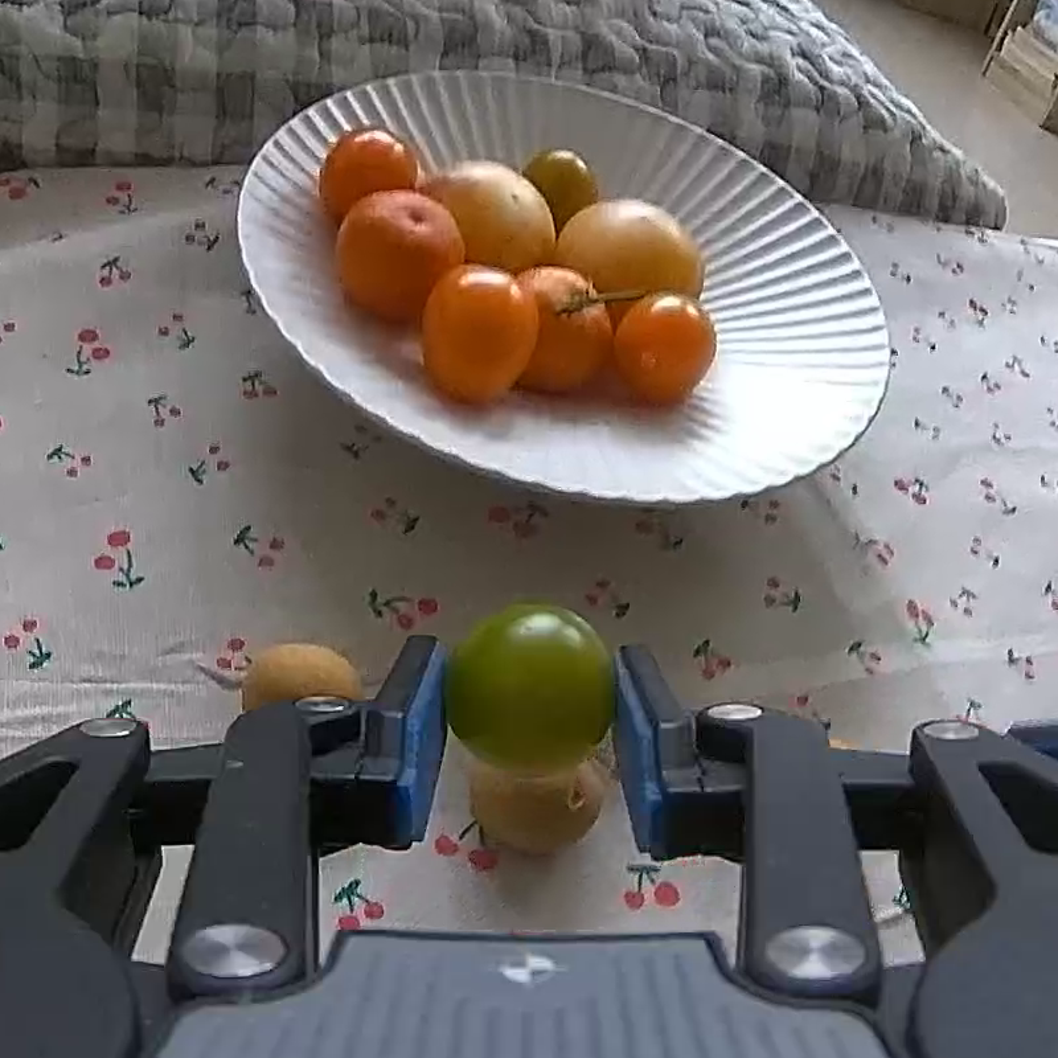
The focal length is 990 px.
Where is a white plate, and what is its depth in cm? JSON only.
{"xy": [769, 381], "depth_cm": 30.3}
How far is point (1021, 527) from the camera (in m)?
0.336
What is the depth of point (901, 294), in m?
0.419
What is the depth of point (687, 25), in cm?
41.8
